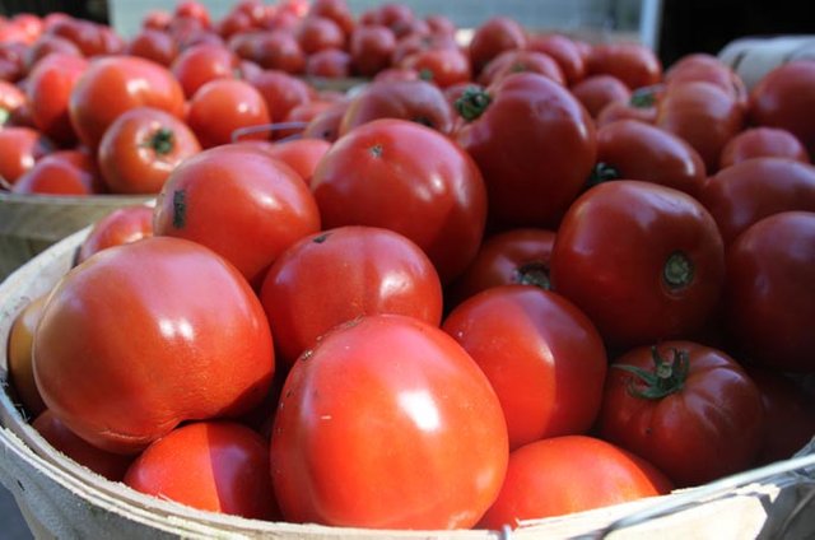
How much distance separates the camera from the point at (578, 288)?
The point at (578, 288) sits about 47.1 centimeters away.

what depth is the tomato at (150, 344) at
Close to 39.8 centimeters.

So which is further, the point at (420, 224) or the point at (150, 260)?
The point at (420, 224) is more distant.

